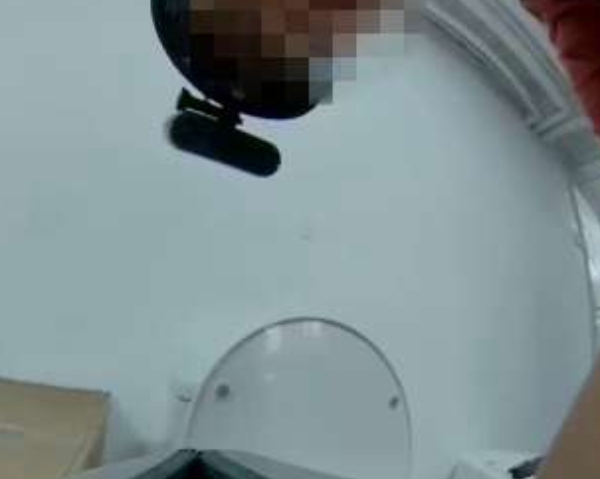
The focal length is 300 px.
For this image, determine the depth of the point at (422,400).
78.1 cm
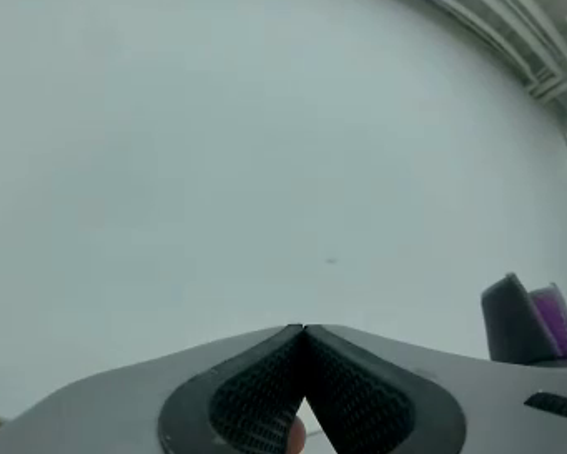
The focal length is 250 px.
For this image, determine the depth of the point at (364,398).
7.1 cm
